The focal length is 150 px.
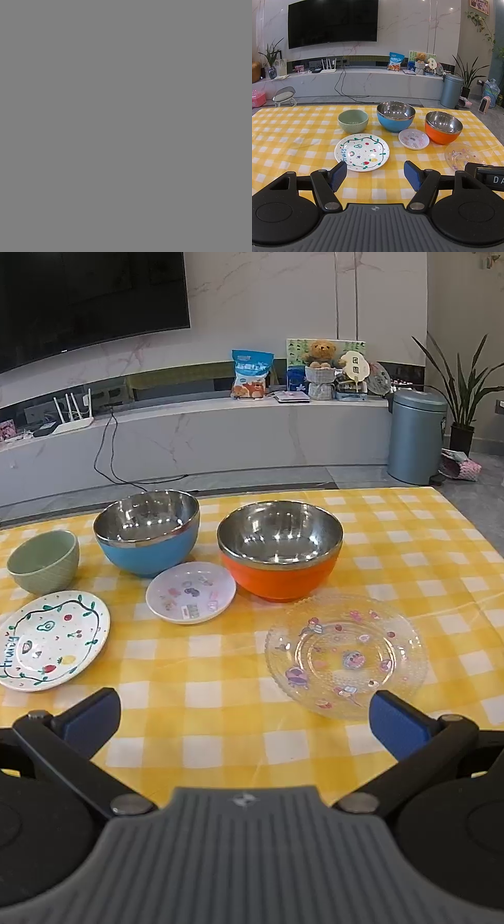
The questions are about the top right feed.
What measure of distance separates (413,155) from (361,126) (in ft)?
0.543

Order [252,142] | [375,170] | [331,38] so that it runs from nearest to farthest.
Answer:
[375,170], [252,142], [331,38]

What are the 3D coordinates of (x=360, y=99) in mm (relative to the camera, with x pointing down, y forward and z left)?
(-293, 1602, 200)

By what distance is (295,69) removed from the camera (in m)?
1.665

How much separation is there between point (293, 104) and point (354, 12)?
1.234 meters

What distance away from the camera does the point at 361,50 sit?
1619 millimetres

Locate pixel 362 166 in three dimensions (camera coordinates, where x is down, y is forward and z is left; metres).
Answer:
(0.094, 0.323, 0.036)

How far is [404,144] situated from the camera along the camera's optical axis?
39.7 centimetres

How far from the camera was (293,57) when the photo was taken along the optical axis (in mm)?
1577

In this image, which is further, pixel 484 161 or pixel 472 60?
pixel 472 60

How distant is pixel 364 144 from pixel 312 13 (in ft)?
5.851

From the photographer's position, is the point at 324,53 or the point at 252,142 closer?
the point at 252,142

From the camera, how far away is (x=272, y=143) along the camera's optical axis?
1.207 feet

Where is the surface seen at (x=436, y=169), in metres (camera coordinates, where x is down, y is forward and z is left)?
(0.107, 0.332, -0.147)

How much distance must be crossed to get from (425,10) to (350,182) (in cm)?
199.7

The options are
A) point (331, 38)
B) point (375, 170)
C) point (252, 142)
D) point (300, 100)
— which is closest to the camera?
point (375, 170)

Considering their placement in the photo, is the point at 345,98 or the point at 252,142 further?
the point at 345,98

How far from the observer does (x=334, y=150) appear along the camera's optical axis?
35.4 centimetres

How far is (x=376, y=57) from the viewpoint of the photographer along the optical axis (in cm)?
168.0

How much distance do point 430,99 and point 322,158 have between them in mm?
1672

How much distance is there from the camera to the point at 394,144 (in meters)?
0.408

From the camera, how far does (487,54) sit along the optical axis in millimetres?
1585

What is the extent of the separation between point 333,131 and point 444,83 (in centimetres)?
152.6
